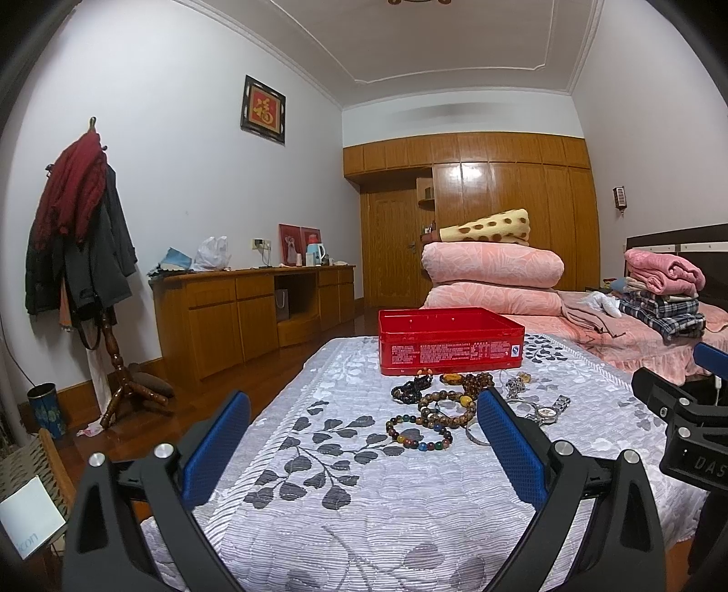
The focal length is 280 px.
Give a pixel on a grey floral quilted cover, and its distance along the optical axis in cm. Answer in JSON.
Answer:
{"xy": [364, 501], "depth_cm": 17.2}

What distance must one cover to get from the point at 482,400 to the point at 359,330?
2633 millimetres

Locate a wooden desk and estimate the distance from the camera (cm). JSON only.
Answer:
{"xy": [255, 300], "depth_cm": 181.3}

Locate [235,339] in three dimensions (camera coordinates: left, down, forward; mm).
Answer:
(824, 185, 1653)

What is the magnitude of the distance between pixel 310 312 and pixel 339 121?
306.0 cm

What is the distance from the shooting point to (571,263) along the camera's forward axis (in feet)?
9.23

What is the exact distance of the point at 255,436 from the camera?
25.6cm

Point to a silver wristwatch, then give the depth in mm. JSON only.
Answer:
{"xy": [548, 410], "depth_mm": 261}

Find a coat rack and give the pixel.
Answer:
(111, 345)

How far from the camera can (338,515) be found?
6.17 inches

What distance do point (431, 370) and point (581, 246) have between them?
3647mm

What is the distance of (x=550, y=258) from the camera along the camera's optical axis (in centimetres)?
99.8

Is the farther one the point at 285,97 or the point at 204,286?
the point at 285,97

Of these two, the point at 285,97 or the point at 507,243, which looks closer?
the point at 507,243

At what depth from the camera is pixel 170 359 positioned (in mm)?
1489

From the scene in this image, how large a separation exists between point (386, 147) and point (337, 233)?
1458 mm

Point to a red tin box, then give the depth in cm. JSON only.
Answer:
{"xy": [448, 342], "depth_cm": 41.3}

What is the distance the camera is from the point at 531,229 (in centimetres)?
296.8

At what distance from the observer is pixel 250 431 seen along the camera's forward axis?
0.871 ft

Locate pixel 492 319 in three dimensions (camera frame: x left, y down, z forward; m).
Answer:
(-0.276, 0.020, 0.557)

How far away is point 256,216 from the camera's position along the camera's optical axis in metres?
2.35

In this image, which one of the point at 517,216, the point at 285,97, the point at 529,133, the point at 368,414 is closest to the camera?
the point at 368,414
